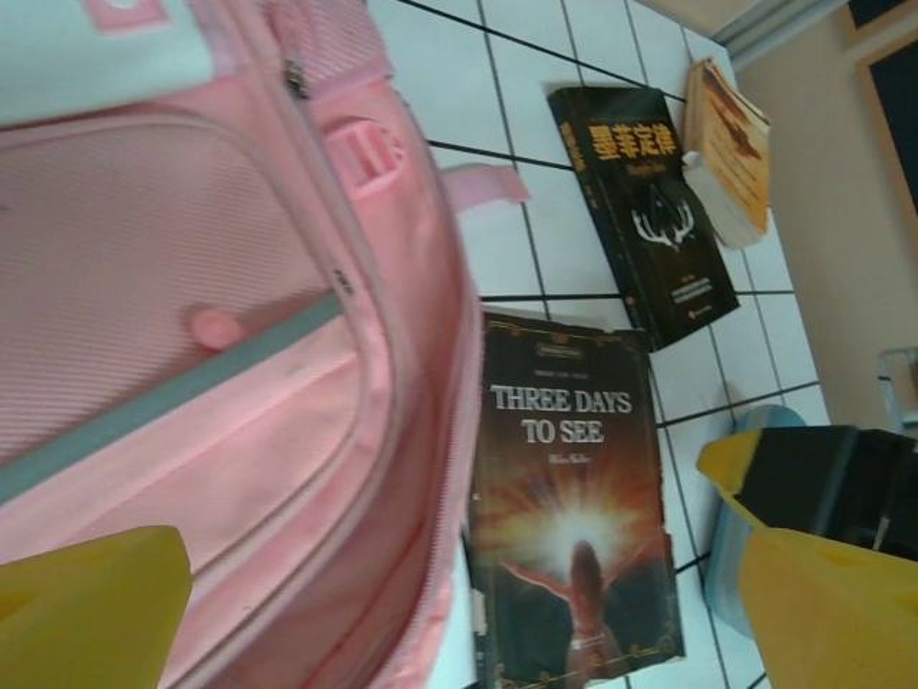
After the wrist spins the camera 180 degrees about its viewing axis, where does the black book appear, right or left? Left.
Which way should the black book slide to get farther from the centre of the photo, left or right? Right.
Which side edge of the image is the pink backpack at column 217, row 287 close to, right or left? Left.
